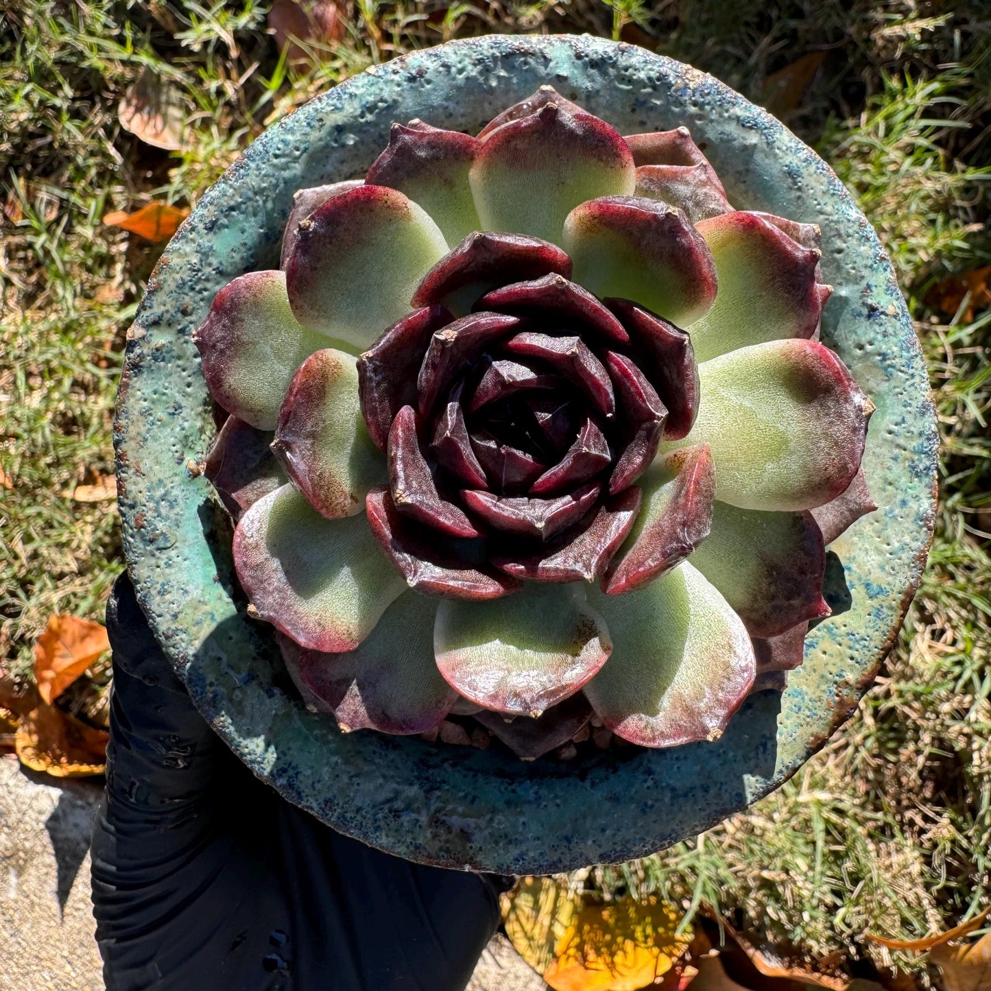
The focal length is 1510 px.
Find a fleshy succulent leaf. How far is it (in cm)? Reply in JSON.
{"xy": [780, 424], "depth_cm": 25.5}
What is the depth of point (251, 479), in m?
0.271
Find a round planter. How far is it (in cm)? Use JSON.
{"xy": [472, 779], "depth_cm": 29.3}
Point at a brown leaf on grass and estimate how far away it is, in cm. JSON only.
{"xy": [66, 653], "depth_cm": 43.3}
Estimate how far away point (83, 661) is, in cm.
43.3
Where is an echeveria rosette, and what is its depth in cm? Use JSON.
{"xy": [532, 433], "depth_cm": 25.2}
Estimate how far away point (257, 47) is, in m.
0.456
